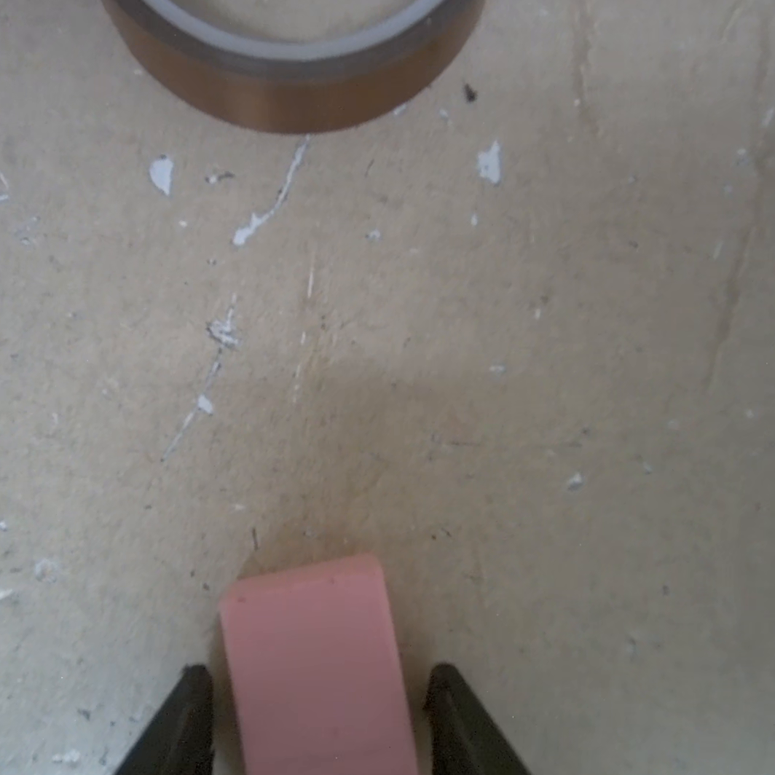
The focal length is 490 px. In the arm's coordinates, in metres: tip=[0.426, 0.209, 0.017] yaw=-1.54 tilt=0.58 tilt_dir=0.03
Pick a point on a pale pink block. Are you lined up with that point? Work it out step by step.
Pale pink block: at (309, 626)
Where the gripper would land: (314, 697)
Gap right in the image: about -0.001 m
Gap up in the image: about 0.015 m
Image right, in the arm's axes = (cos(yaw), sin(yaw)) = (cos(-1.54), sin(-1.54)) = (0.031, -1.000)
Image up, in the arm's axes = (-sin(yaw), cos(yaw)) = (1.000, 0.031)
Move = gap right * image right + gap up * image up = -0.001 * (0.031, -1.000) + 0.015 * (1.000, 0.031) = (0.015, 0.001) m
New position = tip + move = (0.426, 0.209) + (0.015, 0.001) = (0.441, 0.210) m
Length of the move = sqrt(0.015^2 + 0.001^2) = 0.015 m
Lined up (within 0.02 m)? 0.015 < 0.02, so yes
